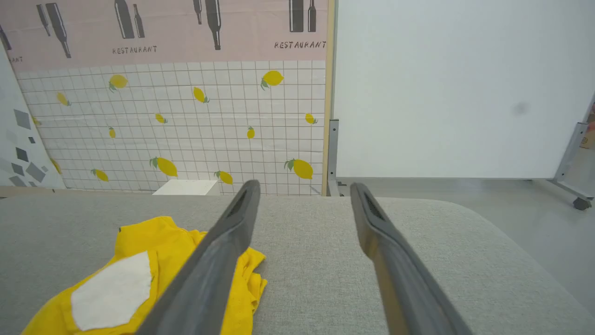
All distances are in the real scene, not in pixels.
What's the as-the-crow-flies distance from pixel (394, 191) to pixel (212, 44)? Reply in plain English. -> Measured in 3D, the distance from pixel (394, 191) to pixel (212, 44) is 103.7 cm.
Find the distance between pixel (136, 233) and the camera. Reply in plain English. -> Pixel (136, 233) lies at roughly 25.3 cm from the camera.
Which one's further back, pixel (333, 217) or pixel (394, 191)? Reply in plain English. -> Between pixel (333, 217) and pixel (394, 191), the object deeper in the scene is pixel (394, 191).
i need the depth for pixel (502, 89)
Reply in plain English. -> Along the camera's viewing axis, pixel (502, 89) is 93.6 cm out.
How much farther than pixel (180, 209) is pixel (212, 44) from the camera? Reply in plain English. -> Subtracting the depth of pixel (180, 209) from that of pixel (212, 44) gives 35.5 cm.
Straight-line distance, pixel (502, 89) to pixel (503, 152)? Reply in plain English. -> The direct distance between pixel (502, 89) and pixel (503, 152) works out to 30.4 cm.
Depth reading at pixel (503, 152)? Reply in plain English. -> Pixel (503, 152) has a depth from the camera of 104.7 cm.
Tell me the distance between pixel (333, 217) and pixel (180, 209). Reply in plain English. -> As the crow flies, pixel (333, 217) to pixel (180, 209) is 28.0 cm.
